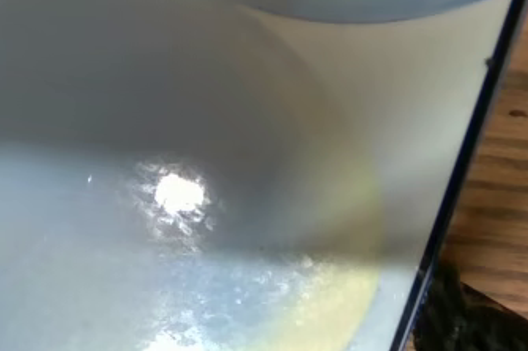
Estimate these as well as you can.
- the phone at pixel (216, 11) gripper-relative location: right by 2 millimeters, up by 56 millimeters and back by 4 millimeters
